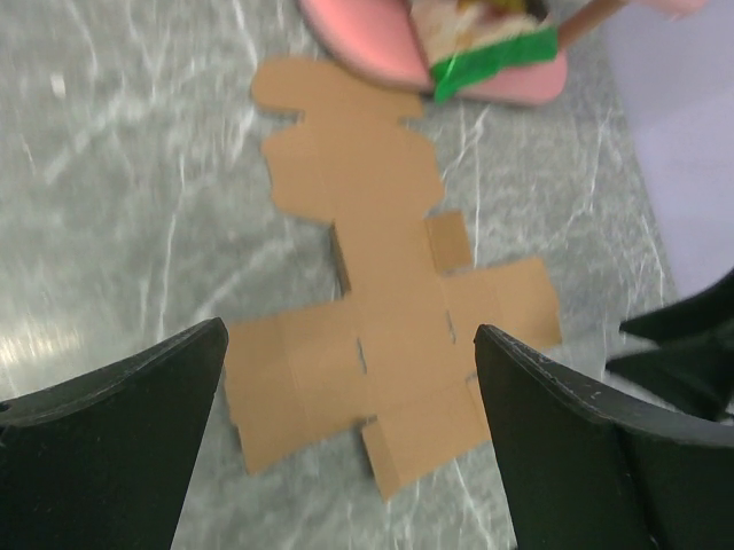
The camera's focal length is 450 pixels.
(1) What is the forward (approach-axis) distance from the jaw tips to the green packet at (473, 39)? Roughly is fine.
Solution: 36 centimeters
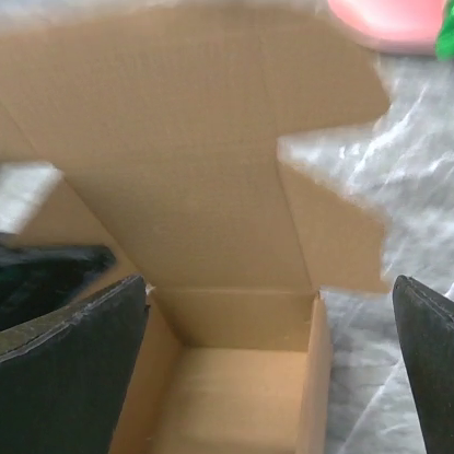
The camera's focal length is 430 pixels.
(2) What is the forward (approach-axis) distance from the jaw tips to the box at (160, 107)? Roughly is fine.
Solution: 6 centimeters
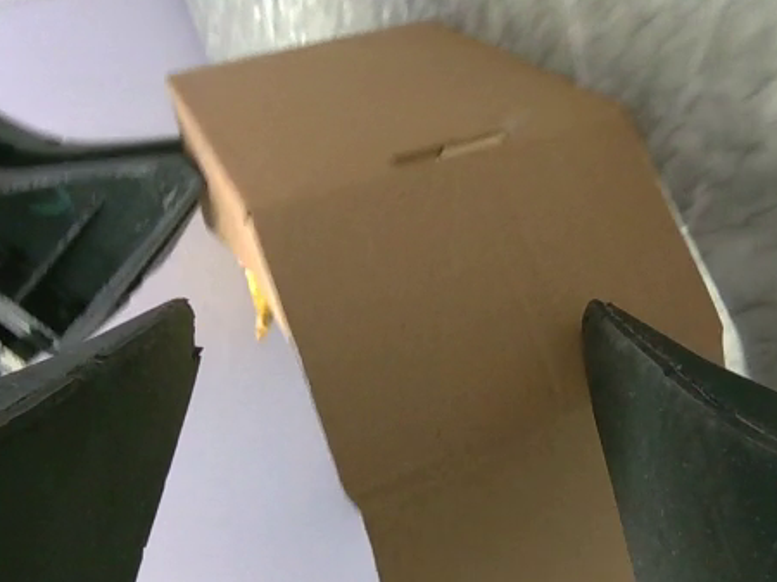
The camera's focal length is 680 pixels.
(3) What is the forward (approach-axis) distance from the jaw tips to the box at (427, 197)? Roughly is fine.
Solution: 2 centimeters
